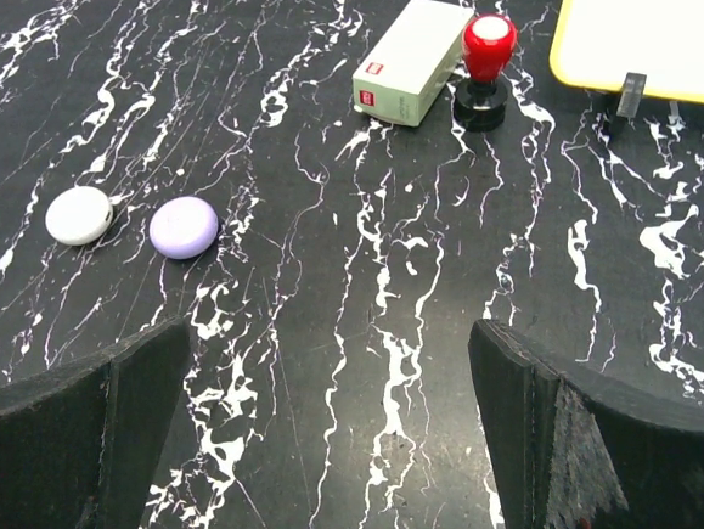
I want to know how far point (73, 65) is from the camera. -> Estimated at 489 mm.
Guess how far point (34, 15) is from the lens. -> It's about 544 mm away.
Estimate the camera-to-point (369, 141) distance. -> The camera is 385 mm from point (369, 141).
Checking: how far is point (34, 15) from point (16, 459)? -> approx 646 mm
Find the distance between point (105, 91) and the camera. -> It's 461 mm away.
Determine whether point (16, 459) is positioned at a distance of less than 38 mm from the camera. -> No
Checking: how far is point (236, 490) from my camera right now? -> Somewhere near 271 mm.
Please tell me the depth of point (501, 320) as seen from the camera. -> 299 mm.
